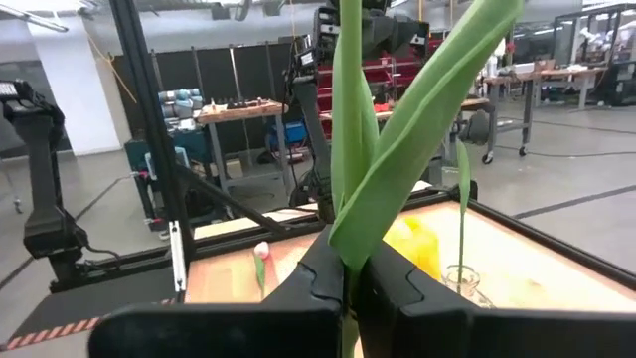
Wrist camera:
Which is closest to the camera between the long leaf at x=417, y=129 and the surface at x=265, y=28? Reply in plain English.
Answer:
Of the long leaf at x=417, y=129 and the surface at x=265, y=28, the one in front from the camera's view is the long leaf at x=417, y=129.
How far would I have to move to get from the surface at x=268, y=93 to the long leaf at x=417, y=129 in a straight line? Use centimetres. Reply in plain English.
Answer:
As the crow flies, the surface at x=268, y=93 to the long leaf at x=417, y=129 is 476.0 cm.
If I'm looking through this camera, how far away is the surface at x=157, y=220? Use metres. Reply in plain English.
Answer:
The surface at x=157, y=220 is at a depth of 2.719 m.
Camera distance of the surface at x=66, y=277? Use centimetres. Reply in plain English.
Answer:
Measured from the camera, the surface at x=66, y=277 is 67.6 cm away.
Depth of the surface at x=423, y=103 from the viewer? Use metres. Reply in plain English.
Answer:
Along the camera's viewing axis, the surface at x=423, y=103 is 0.072 m out.
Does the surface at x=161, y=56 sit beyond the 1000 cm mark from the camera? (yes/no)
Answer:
no
